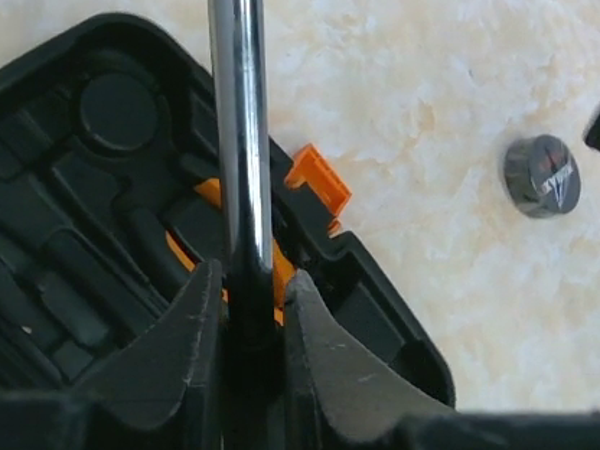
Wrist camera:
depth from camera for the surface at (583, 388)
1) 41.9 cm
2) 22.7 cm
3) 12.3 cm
1) 41.9 cm
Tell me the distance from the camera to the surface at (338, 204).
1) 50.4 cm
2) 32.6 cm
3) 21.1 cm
2) 32.6 cm
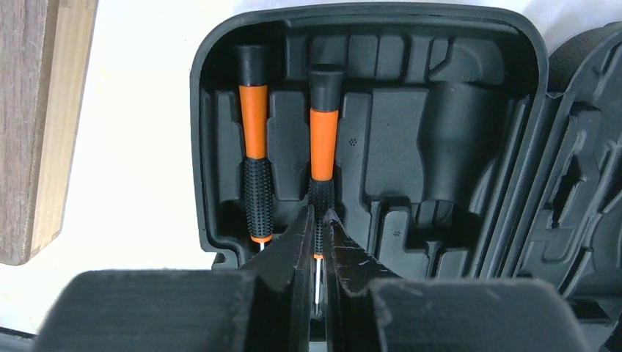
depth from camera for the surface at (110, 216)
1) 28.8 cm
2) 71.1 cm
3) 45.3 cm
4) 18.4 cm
4) 18.4 cm
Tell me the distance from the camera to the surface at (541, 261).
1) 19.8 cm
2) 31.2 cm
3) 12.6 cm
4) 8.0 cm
1) 19.8 cm
